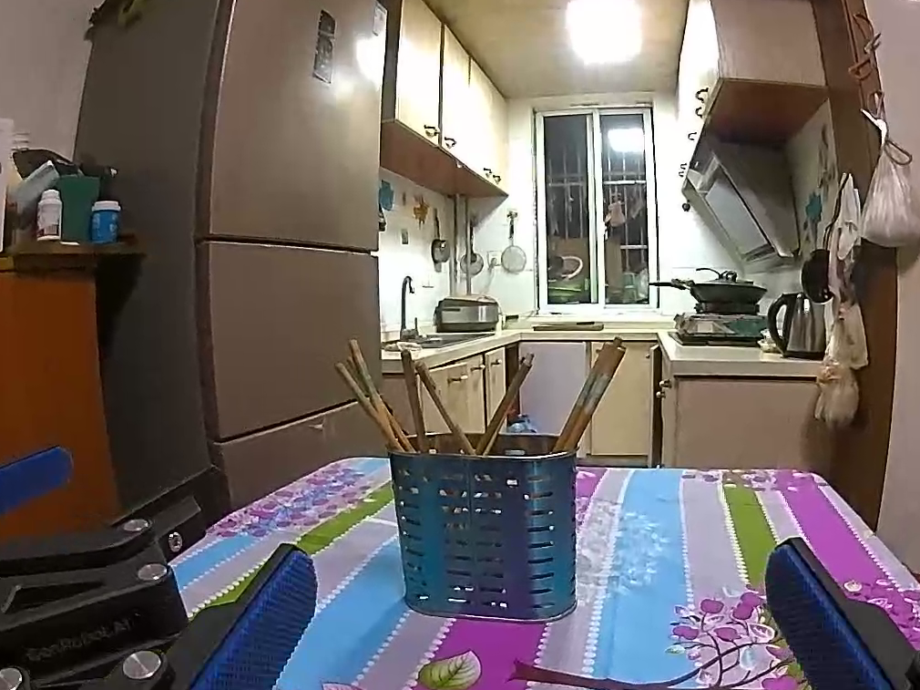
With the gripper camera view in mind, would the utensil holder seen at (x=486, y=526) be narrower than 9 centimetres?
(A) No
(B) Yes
A

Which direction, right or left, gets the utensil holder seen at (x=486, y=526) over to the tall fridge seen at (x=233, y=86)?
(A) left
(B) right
A

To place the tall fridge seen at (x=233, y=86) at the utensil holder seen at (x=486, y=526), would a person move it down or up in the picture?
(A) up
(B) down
B

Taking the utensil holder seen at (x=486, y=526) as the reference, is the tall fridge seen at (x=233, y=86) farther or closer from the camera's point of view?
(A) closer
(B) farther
B

